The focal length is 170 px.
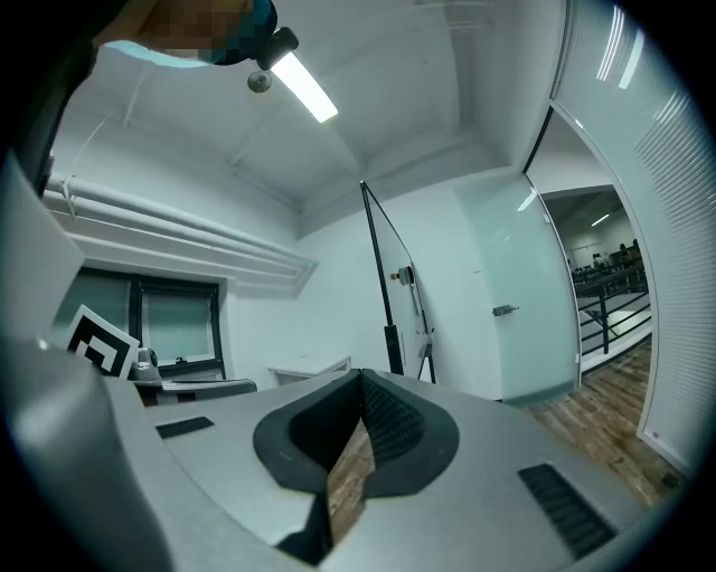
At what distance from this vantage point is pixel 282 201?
2.376 meters

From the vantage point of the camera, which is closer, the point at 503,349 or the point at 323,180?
the point at 503,349

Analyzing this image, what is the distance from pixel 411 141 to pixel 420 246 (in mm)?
1690

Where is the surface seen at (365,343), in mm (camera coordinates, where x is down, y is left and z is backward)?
(668, -48, -1897)

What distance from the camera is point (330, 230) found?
2.303 meters

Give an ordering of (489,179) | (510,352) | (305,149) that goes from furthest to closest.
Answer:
1. (305,149)
2. (489,179)
3. (510,352)

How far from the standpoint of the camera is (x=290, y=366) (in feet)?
5.637

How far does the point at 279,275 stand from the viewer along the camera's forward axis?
2.209m

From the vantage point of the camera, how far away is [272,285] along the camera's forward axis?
6.884 feet

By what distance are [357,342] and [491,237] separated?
183.2 cm

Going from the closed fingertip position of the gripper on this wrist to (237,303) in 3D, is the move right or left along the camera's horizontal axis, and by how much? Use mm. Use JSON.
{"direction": "left", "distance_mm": 1334}

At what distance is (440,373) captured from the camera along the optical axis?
1.488 metres

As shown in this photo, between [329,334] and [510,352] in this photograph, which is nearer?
[510,352]

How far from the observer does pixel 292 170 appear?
2.065 meters

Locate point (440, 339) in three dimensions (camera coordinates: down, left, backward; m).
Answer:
(0.520, -0.774, -1.527)

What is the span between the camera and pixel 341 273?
7.014ft

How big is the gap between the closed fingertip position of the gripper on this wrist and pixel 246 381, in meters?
0.134

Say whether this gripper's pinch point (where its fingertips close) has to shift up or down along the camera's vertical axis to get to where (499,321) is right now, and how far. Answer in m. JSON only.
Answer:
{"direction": "down", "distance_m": 0.271}

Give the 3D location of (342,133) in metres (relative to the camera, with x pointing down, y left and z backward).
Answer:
(-1.956, 0.233, -1.718)

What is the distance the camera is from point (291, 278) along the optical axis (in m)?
2.442

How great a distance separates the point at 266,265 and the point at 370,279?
4.517 feet

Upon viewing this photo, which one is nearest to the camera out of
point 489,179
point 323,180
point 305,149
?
point 489,179

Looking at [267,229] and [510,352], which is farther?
[267,229]

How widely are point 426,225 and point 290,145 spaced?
6.451 feet

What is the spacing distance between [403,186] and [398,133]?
833 mm

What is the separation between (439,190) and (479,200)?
1.486ft

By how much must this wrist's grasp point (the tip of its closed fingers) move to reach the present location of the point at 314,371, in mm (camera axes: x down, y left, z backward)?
(777, 440, -1398)
